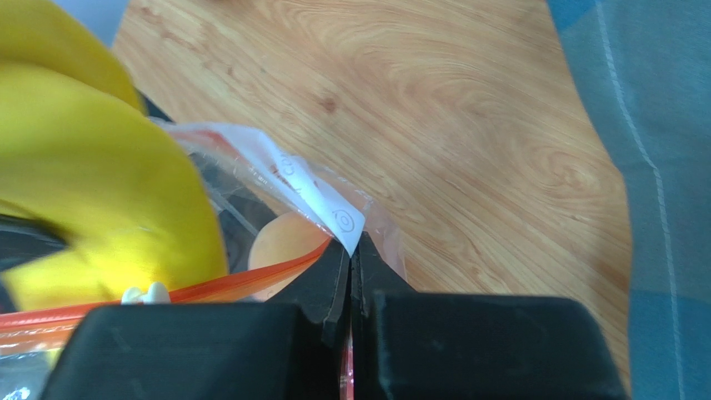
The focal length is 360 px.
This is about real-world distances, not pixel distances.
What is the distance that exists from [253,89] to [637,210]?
1.074ft

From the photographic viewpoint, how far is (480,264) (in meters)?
0.265

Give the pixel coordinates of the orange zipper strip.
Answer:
(208,287)

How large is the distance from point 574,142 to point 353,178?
167mm

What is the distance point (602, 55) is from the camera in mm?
163

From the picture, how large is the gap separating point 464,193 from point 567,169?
6.9cm

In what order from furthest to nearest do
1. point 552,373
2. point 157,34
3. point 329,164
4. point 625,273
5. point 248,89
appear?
point 157,34 > point 248,89 > point 329,164 > point 625,273 > point 552,373

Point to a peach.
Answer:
(279, 241)

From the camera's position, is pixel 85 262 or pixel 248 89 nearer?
pixel 85 262

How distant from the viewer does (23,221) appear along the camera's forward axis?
96mm

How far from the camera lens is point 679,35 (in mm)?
133

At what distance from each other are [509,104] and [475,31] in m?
0.062

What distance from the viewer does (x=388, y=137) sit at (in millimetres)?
298

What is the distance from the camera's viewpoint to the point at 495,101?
0.854ft

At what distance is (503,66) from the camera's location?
0.845 feet

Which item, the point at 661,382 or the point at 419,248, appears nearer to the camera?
the point at 661,382

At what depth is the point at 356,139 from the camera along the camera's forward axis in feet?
1.020

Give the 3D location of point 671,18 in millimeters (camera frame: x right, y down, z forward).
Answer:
(121, -68, 135)

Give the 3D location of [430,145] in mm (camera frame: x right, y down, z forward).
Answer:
(62, -42, 282)
